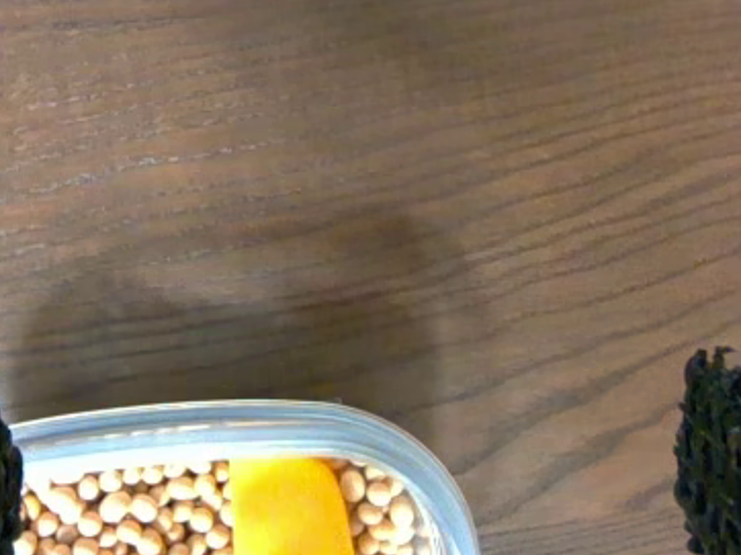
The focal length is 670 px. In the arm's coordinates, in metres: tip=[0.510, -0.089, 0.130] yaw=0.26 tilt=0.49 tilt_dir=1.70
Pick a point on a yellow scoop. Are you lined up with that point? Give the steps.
Yellow scoop: pixel (289, 510)
Where the gripper would land: (302, 332)
Gap right in the picture ~ -0.005 m
Gap up in the picture ~ -0.037 m
Picture right, in the arm's axes = (cos(yaw), sin(yaw)) = (cos(0.26), sin(0.26)) = (0.966, 0.257)
Picture up, in the arm's axes = (-sin(yaw), cos(yaw)) = (-0.257, 0.966)
Move = gap right * picture right + gap up * picture up = -0.005 * (0.966, 0.257) + (-0.037) * (-0.257, 0.966) = (0.005, -0.037) m
Goal = tip + move = (0.510, -0.089) + (0.005, -0.037) = (0.515, -0.126) m
Distance to move = sqrt(0.005**2 + (-0.037)**2) = 0.037 m
Lined up (within 0.02 m)? 0.037 >= 0.02, so no
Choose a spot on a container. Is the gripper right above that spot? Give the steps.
Container: pixel (232, 429)
Where the gripper would land: (302, 332)
Gap right in the picture ~ -0.018 m
Gap up in the picture ~ -0.015 m
Picture right, in the arm's axes = (cos(yaw), sin(yaw)) = (cos(0.26), sin(0.26)) = (0.966, 0.257)
Picture up, in the arm's axes = (-sin(yaw), cos(yaw)) = (-0.257, 0.966)
Move = gap right * picture right + gap up * picture up = -0.018 * (0.966, 0.257) + (-0.015) * (-0.257, 0.966) = (-0.014, -0.019) m
Goal = tip + move = (0.510, -0.089) + (-0.014, -0.019) = (0.496, -0.108) m
Distance to move = sqrt((-0.014)**2 + (-0.019)**2) = 0.024 m
Lined up (within 0.02 m)? 0.024 >= 0.02, so no
